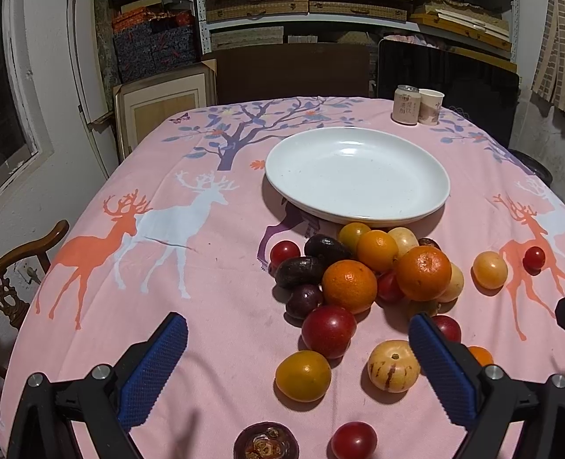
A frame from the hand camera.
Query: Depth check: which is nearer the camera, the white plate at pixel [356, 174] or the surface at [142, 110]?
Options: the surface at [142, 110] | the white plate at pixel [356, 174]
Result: the white plate at pixel [356, 174]
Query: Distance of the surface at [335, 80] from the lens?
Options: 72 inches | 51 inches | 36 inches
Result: 51 inches
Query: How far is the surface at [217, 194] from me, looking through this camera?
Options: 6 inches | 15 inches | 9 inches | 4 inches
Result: 15 inches
